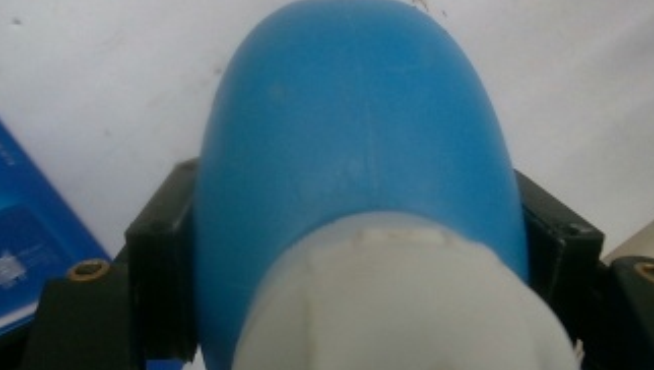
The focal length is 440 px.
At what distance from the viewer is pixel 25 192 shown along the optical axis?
0.279 m

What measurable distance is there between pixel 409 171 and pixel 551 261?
0.032 m

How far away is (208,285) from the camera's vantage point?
0.253 ft

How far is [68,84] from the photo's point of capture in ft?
1.007

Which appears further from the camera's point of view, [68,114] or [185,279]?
[68,114]

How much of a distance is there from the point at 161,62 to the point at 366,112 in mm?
276

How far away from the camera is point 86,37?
0.303 m

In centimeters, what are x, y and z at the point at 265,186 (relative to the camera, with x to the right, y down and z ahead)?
(-1.1, 0.0, 7.4)

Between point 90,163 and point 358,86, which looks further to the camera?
point 90,163

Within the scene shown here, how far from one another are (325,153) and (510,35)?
0.303m

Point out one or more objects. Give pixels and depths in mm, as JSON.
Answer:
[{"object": "blue bottle", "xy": [356, 163], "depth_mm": 72}]

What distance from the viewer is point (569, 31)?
1.076ft

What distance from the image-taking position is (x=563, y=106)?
335mm

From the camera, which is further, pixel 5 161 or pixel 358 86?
pixel 5 161

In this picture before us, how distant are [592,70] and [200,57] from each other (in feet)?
0.942

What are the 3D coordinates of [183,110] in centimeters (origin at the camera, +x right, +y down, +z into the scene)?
(-10.5, -5.4, 31.5)

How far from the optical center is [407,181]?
0.072 metres

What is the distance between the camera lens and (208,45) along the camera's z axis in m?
0.310
